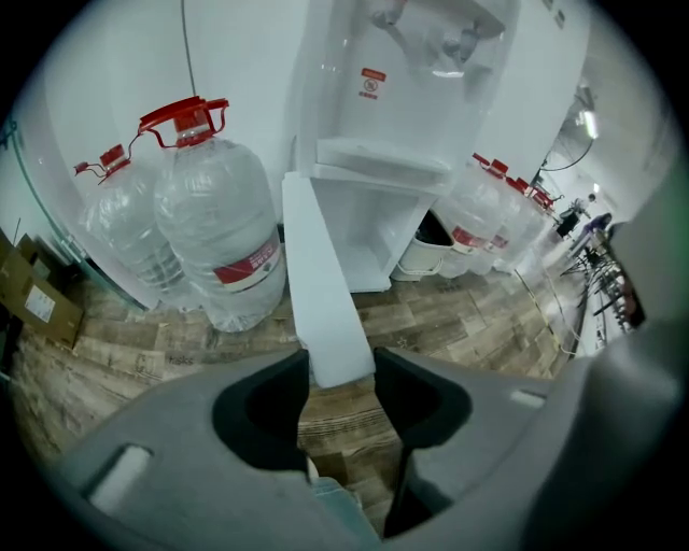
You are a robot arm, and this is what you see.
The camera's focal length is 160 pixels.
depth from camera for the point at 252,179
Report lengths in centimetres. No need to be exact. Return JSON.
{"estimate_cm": 24}
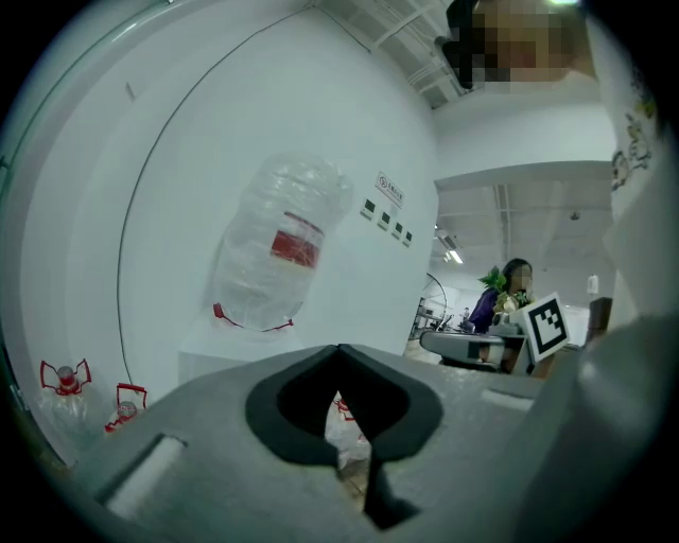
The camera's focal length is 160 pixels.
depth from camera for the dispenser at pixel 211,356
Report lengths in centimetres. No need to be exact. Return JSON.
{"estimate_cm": 23}
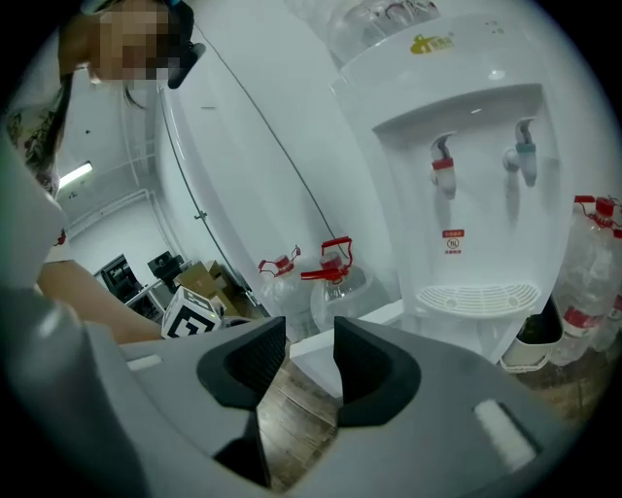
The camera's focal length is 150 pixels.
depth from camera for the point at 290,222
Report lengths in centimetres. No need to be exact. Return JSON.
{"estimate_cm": 68}
